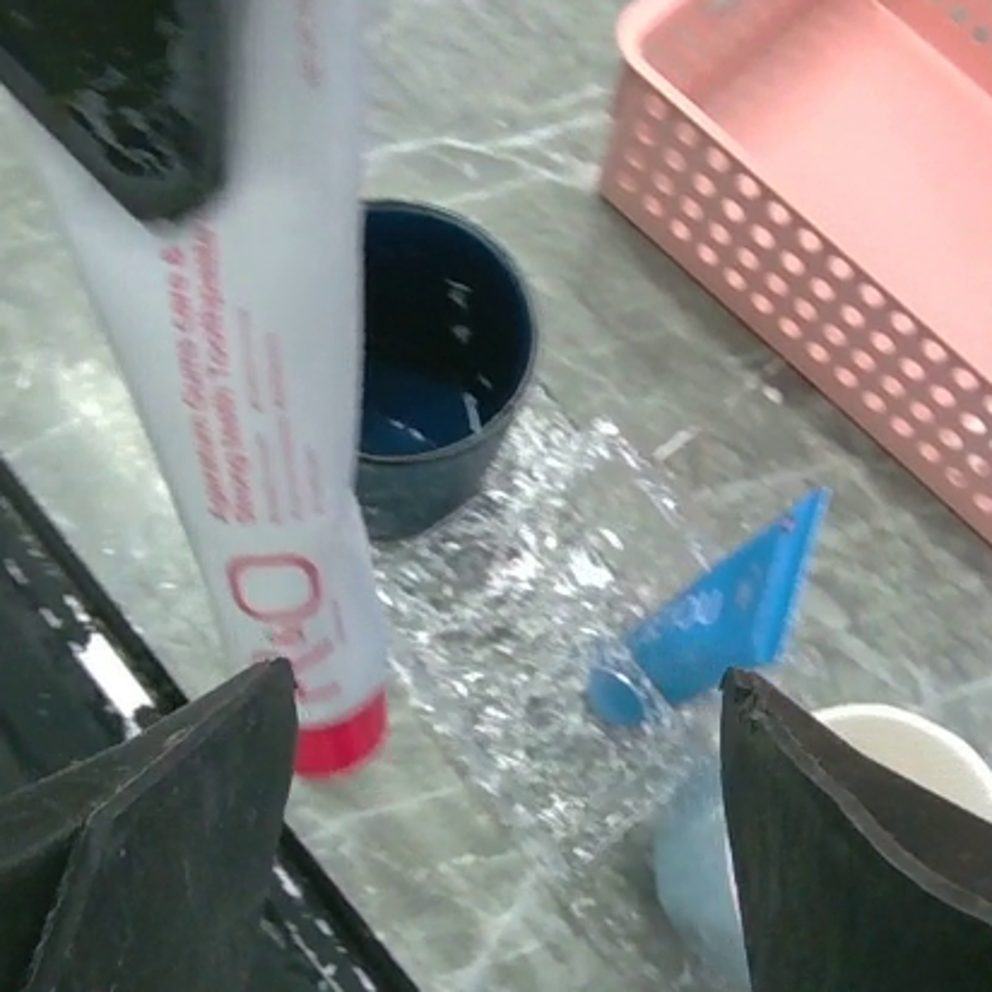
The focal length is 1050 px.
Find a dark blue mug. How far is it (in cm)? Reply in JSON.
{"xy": [449, 297], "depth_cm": 35.9}
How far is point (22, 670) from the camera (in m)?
0.35
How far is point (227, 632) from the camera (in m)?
0.18
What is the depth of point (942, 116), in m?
0.49
